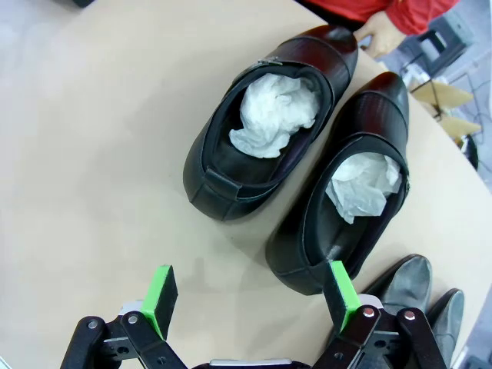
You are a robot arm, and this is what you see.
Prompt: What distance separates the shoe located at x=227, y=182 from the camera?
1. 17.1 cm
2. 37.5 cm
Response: 1

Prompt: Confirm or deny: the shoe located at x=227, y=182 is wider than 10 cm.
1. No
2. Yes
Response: 1

